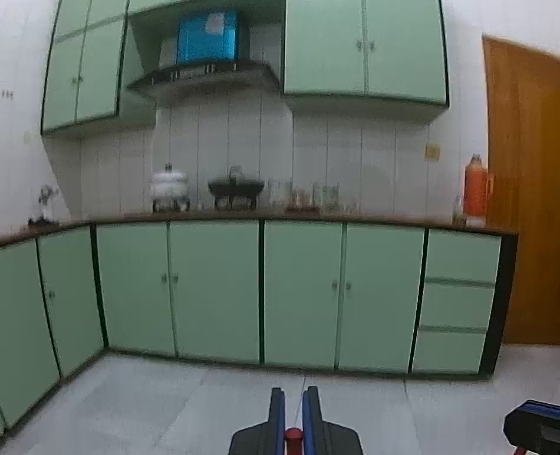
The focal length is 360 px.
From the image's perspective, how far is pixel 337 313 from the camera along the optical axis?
1.603m

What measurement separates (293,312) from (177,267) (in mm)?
608

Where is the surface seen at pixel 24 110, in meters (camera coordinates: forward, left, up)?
(1.738, 1.543, 0.814)

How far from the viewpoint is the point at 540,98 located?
179.4 cm

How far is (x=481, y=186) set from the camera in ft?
5.249

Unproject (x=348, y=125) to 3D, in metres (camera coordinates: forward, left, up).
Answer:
(2.041, -0.387, 0.607)

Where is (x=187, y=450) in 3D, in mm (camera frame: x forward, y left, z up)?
(1076, 342, -774)

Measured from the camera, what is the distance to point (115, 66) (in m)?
1.773

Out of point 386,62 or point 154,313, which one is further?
point 154,313

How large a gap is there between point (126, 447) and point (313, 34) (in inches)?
76.92

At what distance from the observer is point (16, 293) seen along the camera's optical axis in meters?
1.192

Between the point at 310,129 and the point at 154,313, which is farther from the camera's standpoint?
the point at 310,129

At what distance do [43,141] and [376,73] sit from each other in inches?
78.20

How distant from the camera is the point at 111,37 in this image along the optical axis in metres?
1.759

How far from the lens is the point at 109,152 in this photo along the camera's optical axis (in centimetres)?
230.5

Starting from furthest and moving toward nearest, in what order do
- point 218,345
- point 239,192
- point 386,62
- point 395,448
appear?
point 239,192 > point 218,345 > point 386,62 > point 395,448

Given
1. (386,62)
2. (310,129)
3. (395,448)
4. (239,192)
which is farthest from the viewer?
(310,129)

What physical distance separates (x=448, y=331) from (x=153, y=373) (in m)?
1.476

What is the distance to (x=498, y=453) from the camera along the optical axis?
0.971 m

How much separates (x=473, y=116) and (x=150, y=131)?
2011mm

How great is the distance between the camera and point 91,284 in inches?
68.67

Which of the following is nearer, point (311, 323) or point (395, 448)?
point (395, 448)

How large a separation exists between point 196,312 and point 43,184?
53.00 inches
